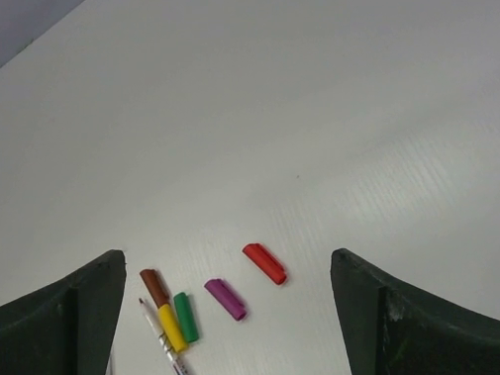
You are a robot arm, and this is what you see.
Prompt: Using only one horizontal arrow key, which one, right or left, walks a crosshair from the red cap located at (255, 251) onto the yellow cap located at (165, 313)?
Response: left

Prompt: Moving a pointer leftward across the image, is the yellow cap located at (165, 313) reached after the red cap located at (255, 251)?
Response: yes

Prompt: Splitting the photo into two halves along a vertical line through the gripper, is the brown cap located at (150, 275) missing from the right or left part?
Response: right

